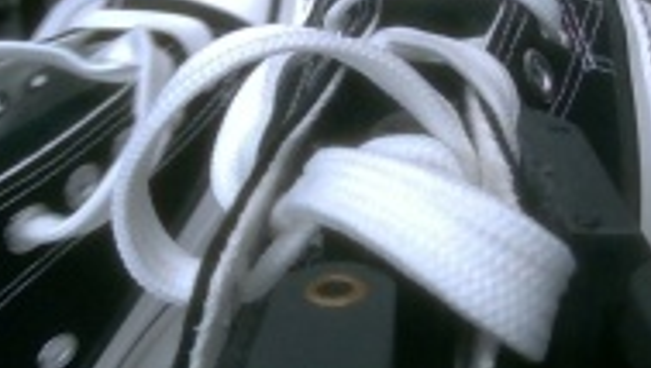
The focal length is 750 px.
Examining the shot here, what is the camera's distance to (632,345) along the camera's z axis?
0.225 ft

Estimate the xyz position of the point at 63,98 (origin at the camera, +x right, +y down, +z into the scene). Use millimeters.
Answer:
(-65, -22, 194)

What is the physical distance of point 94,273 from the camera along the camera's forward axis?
18.9 centimetres

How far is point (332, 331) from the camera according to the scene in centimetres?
6.8

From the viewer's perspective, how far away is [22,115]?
0.195 metres

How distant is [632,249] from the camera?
0.255 feet

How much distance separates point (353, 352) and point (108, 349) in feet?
0.481

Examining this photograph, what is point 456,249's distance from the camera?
0.080 meters

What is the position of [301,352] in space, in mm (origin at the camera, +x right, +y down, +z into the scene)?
(-2, 14, 66)

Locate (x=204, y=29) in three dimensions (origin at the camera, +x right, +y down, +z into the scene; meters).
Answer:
(-0.032, -0.042, 0.200)

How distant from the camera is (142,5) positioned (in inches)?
8.30

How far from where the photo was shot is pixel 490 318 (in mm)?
78

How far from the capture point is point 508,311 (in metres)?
0.078
